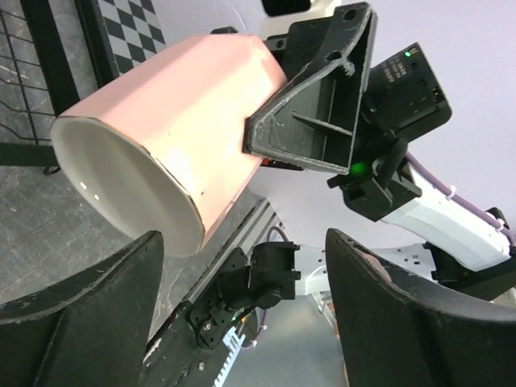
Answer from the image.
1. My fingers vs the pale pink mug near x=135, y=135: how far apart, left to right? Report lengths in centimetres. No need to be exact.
left by 4 cm
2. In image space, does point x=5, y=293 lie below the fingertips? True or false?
true
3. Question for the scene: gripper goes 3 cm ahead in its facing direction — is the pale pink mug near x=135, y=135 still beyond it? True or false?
false
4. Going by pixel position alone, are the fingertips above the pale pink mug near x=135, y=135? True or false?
false
